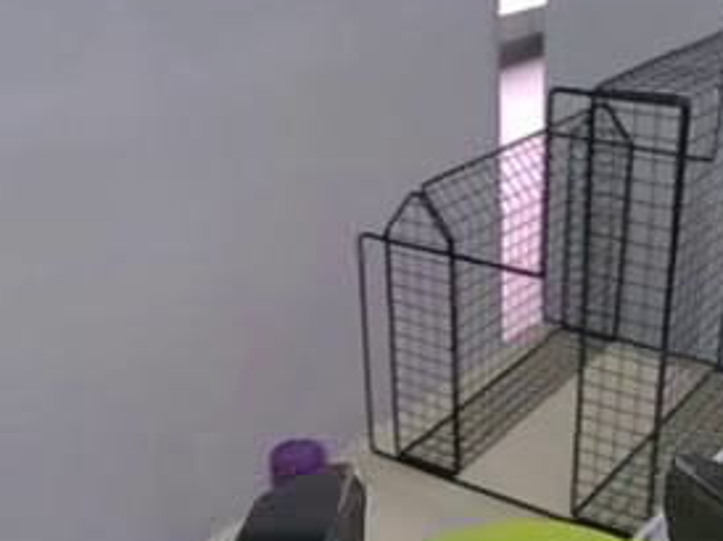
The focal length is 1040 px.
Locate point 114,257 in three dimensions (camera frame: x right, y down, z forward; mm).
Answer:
(-184, -8, 802)

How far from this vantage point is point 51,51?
2.410ft

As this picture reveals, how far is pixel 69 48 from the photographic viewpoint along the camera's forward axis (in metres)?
0.743

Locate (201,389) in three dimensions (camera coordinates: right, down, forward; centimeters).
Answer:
(-13.4, 10.2, 88.6)

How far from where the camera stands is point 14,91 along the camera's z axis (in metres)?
0.721

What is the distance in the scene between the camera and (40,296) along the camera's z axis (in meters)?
0.767

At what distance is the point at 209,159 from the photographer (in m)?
0.844

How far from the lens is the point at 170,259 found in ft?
2.747

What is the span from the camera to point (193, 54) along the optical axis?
2.665ft

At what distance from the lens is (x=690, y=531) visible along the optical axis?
85mm

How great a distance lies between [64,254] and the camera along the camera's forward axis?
0.772 meters
